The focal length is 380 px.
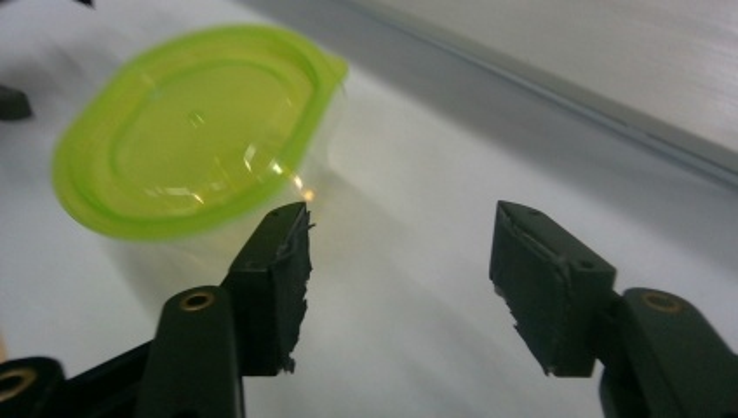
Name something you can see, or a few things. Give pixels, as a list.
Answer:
- tub [195,131]

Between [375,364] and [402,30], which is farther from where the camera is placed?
[402,30]

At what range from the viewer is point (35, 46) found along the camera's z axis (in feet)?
0.996

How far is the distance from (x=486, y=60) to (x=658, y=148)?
0.309 ft

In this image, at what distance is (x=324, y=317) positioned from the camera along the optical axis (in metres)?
0.158

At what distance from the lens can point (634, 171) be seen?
0.554ft

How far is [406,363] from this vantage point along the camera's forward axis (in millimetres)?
144

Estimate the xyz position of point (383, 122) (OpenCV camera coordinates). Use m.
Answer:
(0.009, -0.047, 0.208)

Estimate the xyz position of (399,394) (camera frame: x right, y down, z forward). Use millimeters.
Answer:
(11, 69, 139)

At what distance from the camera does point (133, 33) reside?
11.57 inches

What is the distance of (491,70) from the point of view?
0.210 metres

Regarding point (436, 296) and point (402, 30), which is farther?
point (402, 30)

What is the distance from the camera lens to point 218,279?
0.574 ft

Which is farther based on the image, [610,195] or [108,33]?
[108,33]

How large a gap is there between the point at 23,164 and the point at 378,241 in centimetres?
23.1

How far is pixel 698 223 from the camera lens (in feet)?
0.501

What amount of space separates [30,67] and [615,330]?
0.397 metres

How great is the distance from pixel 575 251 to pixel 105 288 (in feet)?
0.660
